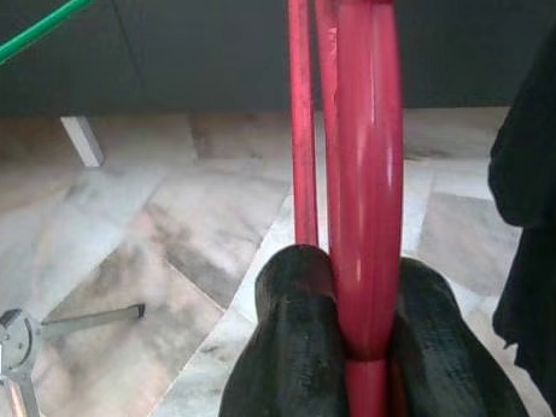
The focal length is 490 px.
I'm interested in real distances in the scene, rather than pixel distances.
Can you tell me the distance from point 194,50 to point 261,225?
385 millimetres

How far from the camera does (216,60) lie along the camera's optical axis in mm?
915

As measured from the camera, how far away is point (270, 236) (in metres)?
1.049

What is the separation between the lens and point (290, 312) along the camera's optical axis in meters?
0.068

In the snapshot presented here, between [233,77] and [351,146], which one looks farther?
[233,77]

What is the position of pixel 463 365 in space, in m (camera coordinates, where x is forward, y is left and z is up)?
(0.061, -0.024, -0.020)

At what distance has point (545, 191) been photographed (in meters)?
0.437

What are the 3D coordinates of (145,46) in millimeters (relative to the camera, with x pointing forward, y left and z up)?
(905, 238, 292)

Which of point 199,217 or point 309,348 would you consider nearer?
point 309,348

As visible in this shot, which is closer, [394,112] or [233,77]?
[394,112]

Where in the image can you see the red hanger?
(363, 177)

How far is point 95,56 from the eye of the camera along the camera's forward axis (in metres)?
0.929

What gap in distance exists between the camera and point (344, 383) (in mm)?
60

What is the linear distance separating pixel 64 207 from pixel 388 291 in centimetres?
121.8

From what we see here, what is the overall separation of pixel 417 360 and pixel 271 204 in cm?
105.4

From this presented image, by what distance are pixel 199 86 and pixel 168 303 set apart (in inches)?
16.78

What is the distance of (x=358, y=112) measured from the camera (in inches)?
2.53

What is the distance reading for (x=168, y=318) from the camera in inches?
36.80
